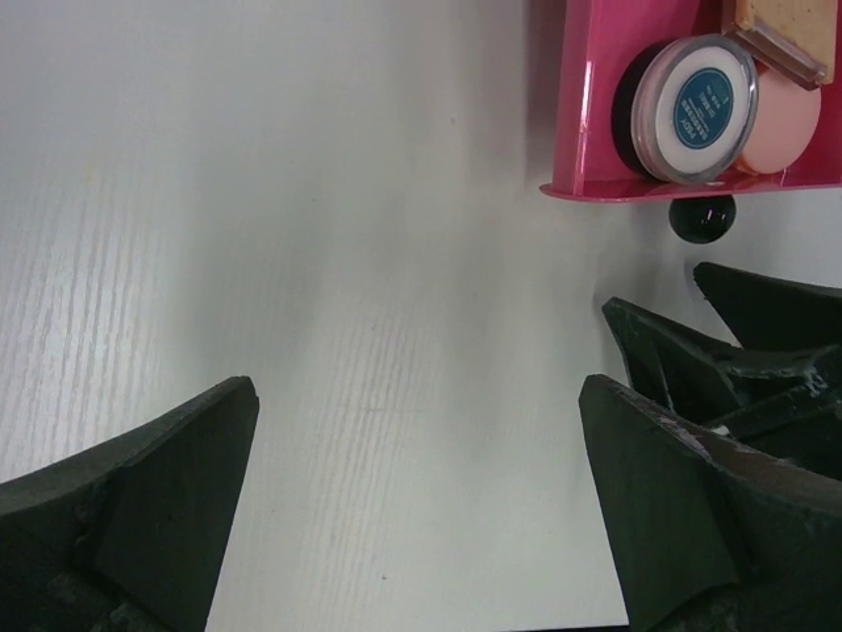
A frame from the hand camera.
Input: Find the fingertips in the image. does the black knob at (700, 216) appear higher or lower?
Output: The black knob at (700, 216) is higher in the image.
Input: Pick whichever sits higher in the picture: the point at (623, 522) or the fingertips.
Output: In the picture, the fingertips appear higher than the point at (623, 522).
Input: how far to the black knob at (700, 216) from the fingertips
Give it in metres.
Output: I'd put it at 0.193 m.
